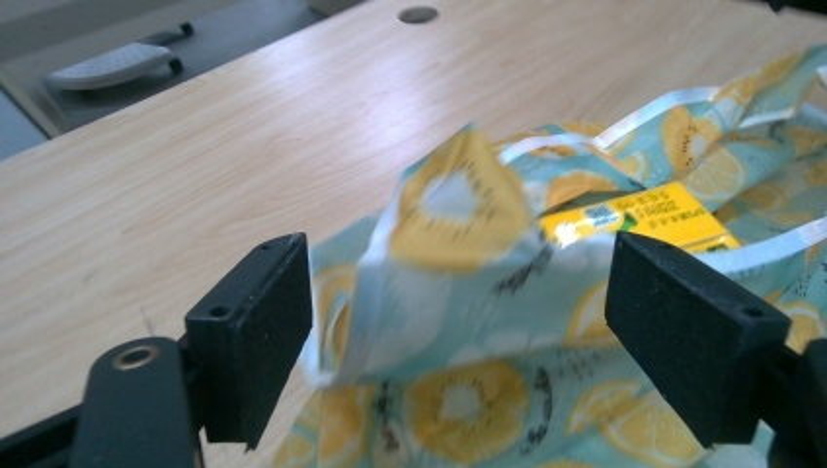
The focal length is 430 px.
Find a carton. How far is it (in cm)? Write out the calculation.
Pixel: (646, 217)
Endpoints: (557, 210), (715, 217)
Apparent size = √((715 − 557)² + (217 − 210)²) = 158 px
Actual size ≈ 5.4 cm
Depth = focal length × actual size / apparent size = 430 × 5.4 / 158 = 14.7 cm
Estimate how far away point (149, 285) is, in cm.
28.3
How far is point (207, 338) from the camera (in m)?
0.067
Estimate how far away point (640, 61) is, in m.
0.407
